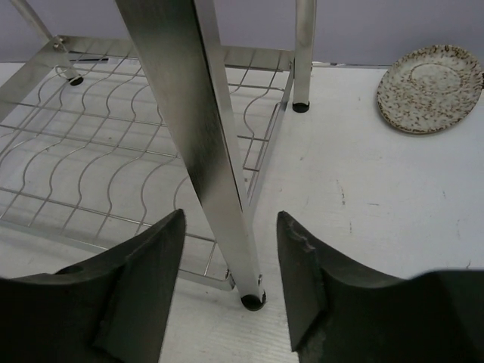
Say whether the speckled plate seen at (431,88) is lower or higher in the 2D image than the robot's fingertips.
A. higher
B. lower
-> A.
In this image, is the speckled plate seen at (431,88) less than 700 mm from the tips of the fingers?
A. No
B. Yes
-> B.
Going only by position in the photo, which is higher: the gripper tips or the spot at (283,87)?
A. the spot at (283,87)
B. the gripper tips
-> A.
